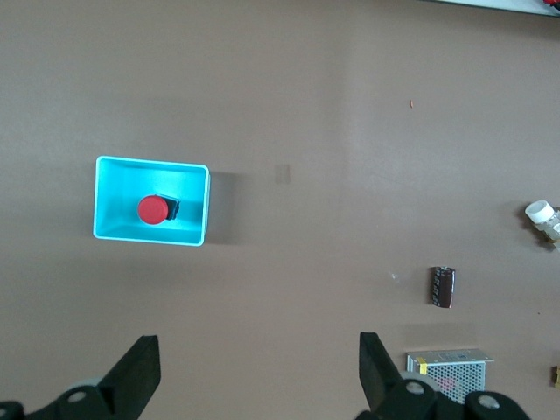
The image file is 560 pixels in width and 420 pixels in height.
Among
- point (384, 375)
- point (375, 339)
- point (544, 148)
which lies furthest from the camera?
point (544, 148)

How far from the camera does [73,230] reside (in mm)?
510

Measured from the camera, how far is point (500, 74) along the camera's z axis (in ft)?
1.746

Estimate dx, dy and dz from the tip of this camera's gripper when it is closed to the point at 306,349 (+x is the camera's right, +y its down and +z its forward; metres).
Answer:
(0.049, 0.160, 0.388)

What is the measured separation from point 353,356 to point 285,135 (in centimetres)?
37.6

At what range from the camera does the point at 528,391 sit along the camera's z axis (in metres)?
0.587

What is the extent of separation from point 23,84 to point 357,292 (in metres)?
0.591

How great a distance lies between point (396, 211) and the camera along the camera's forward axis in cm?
54.2

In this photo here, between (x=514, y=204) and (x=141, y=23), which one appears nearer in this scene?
(x=141, y=23)

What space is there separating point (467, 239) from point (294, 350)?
337 millimetres

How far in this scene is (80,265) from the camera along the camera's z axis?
0.515 metres

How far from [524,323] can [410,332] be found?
20.1 cm

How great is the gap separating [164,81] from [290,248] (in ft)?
1.031

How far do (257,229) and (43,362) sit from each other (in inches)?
15.47

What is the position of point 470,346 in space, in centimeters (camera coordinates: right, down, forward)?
(31.9, 22.5, 57.2)

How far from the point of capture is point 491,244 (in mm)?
557

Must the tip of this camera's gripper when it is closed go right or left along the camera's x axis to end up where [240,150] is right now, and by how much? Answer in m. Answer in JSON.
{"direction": "left", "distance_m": 0.054}

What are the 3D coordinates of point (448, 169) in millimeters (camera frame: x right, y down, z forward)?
(266, -71, 541)

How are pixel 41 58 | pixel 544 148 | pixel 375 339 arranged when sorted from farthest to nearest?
pixel 544 148
pixel 41 58
pixel 375 339

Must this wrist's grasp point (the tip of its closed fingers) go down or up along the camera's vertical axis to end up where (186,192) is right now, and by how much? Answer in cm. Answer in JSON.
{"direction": "up", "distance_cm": 9.5}

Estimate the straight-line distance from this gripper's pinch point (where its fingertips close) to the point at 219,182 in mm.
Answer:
381

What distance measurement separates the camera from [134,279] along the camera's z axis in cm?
52.3

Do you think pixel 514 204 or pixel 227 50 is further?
pixel 514 204

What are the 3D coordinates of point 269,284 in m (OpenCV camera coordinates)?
(-0.022, 0.113, 0.538)

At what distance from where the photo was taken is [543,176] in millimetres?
552

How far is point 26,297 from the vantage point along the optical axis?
0.513m

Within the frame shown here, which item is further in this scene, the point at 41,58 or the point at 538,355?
the point at 538,355
